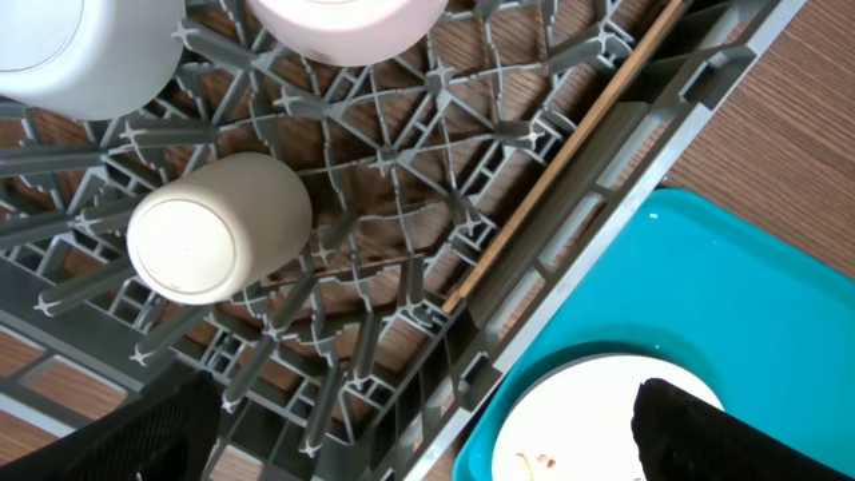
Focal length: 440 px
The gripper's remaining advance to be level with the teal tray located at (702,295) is 205 millimetres.
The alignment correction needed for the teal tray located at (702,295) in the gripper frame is 208 millimetres right and 108 millimetres down.
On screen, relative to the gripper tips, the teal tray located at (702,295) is higher.
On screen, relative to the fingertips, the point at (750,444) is lower.
